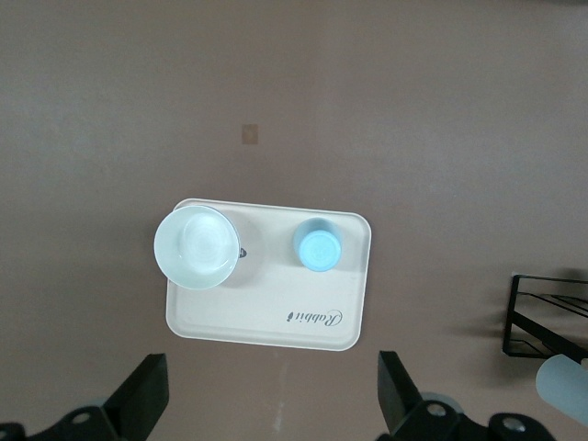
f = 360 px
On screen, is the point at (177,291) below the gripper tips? No.
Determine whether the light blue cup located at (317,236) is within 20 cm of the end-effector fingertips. No.
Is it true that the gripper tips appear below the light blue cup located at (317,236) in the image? Yes.
